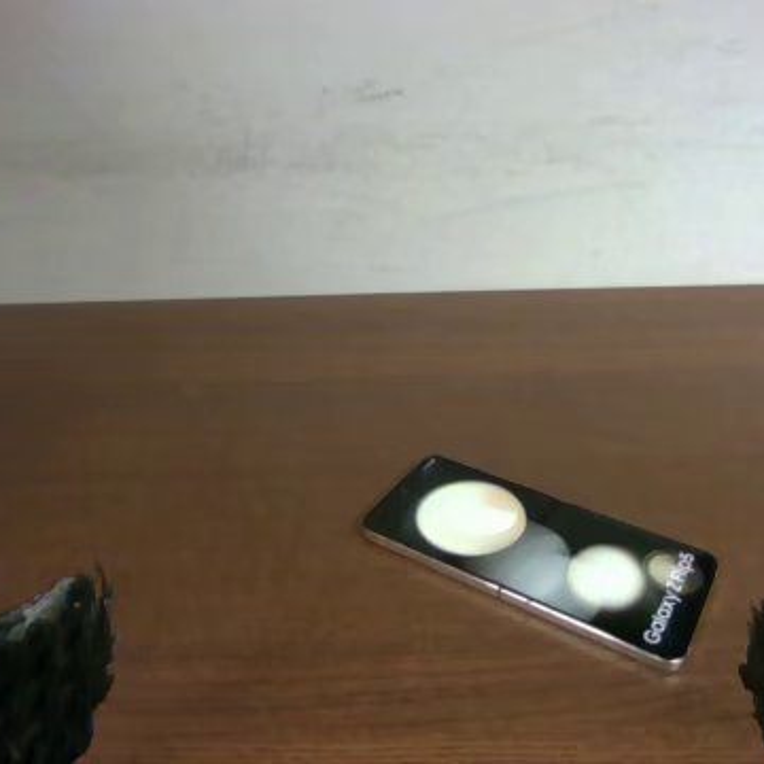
Based on the photo, the length of the phone is estimated at 0.17 m.
Measured from the camera, the phone is 0.32 m away.
